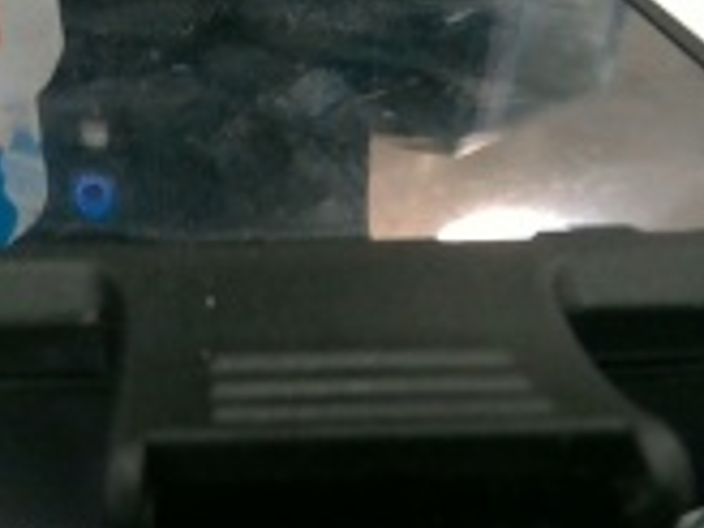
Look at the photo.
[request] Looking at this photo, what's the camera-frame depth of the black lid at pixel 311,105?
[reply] 6.9 centimeters
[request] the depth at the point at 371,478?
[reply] 4.4 centimeters
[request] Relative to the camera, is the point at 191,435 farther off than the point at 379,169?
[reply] no
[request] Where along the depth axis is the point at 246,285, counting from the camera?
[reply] 5.1 centimeters
